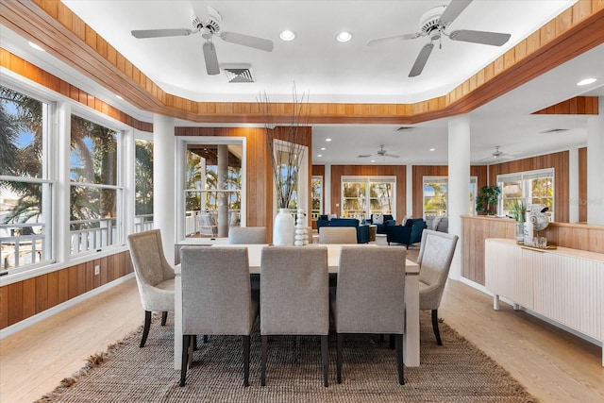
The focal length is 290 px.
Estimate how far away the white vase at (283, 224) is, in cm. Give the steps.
Edge pixels: (285, 208), (283, 246)
Actual size ≈ 32.1 cm
Apparent size = √((285 − 283)² + (246 − 208)²) = 38 px
Depth = focal length × actual size / apparent size = 290 × 32.1 / 38 = 245.0 cm
